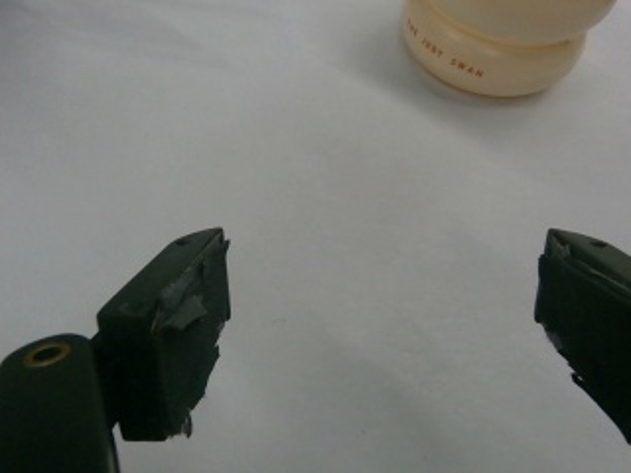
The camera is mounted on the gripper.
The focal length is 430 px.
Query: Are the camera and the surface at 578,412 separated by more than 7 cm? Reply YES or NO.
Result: YES
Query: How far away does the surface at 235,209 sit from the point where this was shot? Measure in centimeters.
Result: 19 cm
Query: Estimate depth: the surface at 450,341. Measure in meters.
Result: 0.17 m
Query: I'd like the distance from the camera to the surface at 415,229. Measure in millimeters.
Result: 190 mm
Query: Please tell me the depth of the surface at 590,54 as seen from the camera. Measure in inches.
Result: 10 in
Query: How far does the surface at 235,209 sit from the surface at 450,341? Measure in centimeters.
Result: 11 cm
